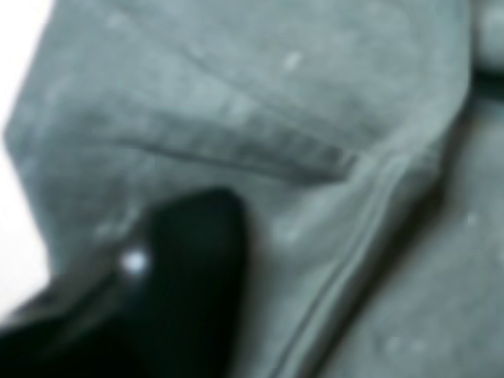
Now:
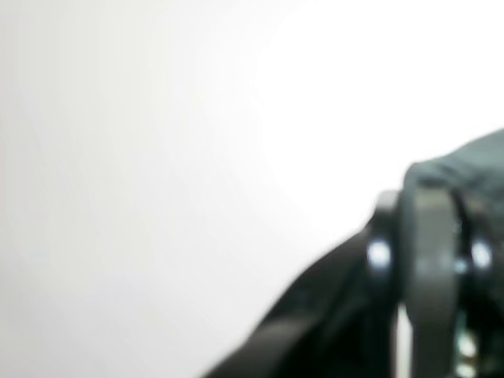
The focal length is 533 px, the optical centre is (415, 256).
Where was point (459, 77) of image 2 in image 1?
out of view
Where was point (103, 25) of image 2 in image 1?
out of view
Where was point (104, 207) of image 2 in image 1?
out of view
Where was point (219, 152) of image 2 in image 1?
out of view
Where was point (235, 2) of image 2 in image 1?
out of view
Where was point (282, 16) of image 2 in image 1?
out of view
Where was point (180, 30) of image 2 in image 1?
out of view
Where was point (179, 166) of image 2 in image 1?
out of view
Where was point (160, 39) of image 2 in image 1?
out of view
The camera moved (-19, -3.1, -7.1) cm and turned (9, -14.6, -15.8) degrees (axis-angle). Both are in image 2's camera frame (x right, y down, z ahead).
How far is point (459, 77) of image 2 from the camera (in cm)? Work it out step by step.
Same point in image 1: out of view, so can't triangulate
Depth by eye: about 24.5 cm
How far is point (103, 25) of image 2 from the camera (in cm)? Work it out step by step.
Same point in image 1: out of view, so can't triangulate
Depth by eye: about 28.1 cm
